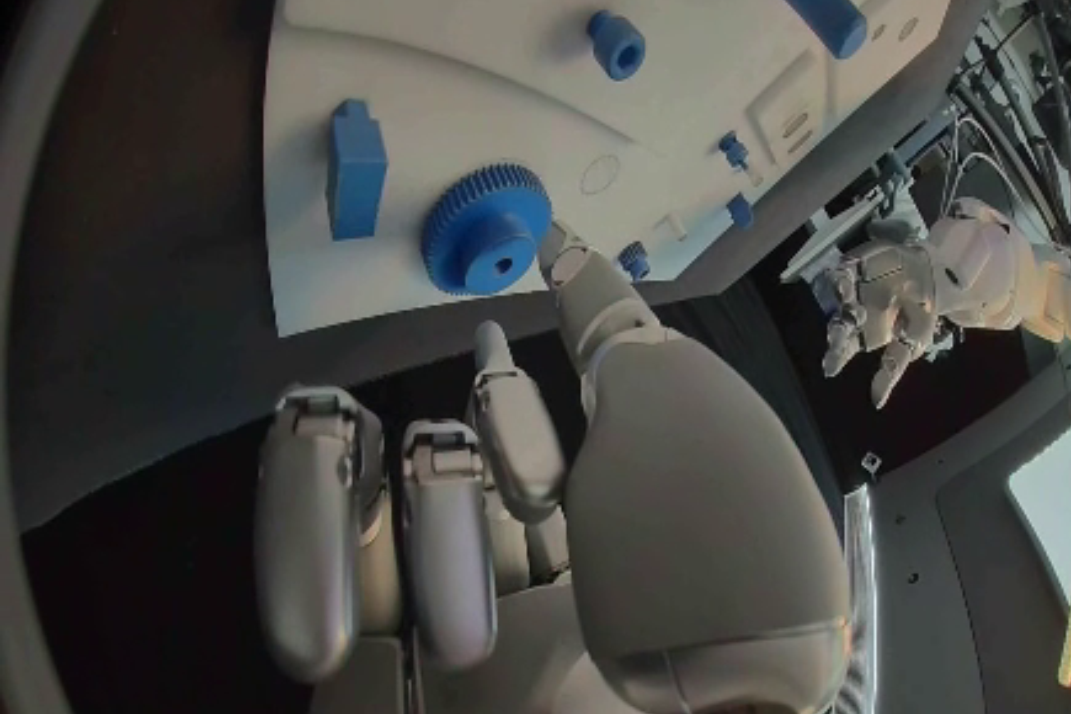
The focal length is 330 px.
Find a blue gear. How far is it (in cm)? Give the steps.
Pixel: (481, 235)
Edge pixels: (453, 292), (516, 166)
Span in pixels = √((516 - 453)² + (292 - 166)²) = 141 px
True span ≈ 5.2 cm
Distance from the camera = focal length × true span / span in pixels = 330 × 5.2 / 141 = 12.2 cm
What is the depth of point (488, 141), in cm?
10.5
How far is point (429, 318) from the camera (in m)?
0.187
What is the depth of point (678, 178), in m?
0.198
